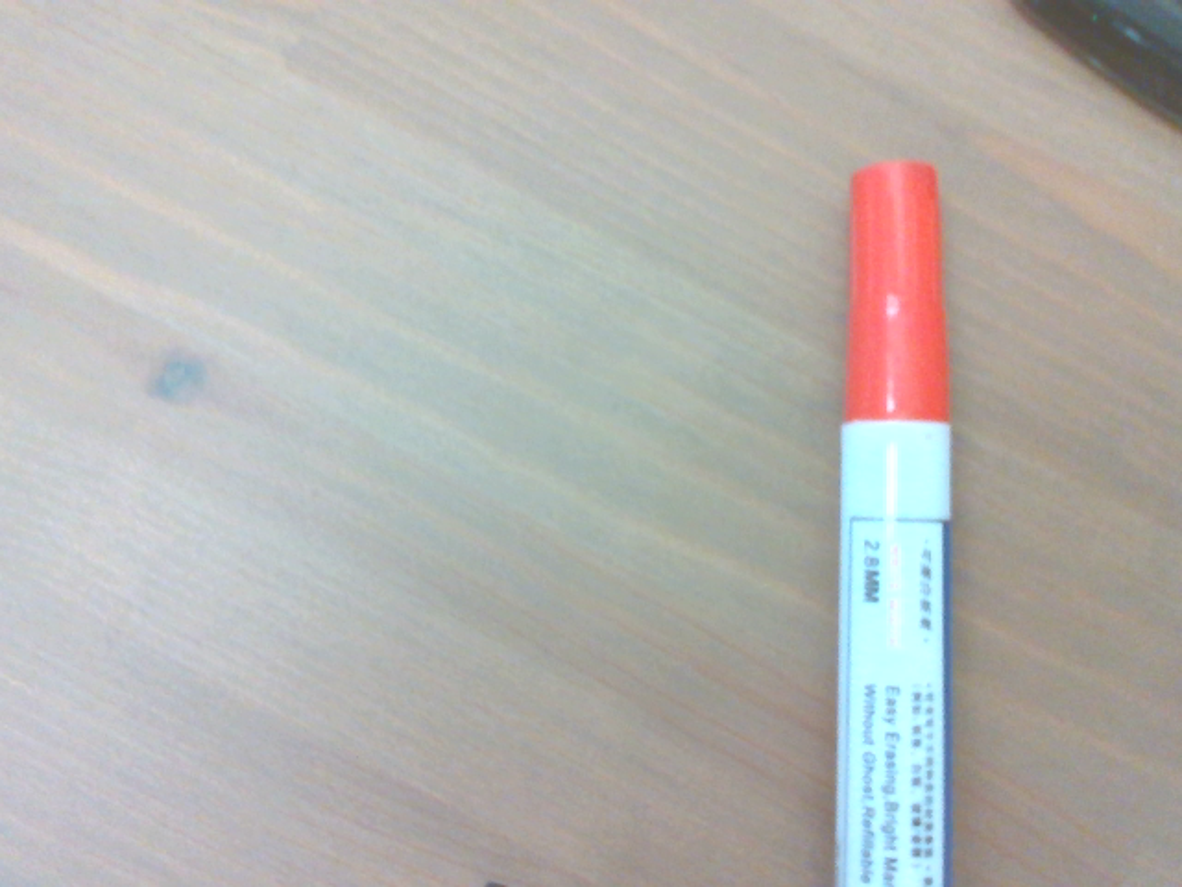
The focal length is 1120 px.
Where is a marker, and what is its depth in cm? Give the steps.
Location: (896, 438)
Opposite edges: (841, 523), (948, 523)
Size in the image = 948 - 841 = 107 px
Physical size ~ 1.6 cm
Depth = focal length * physical size / size in the image = 1120 * 1.6 / 107 = 16.7 cm
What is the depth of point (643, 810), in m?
0.18
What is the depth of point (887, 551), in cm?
16.8
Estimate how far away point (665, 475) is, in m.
0.18
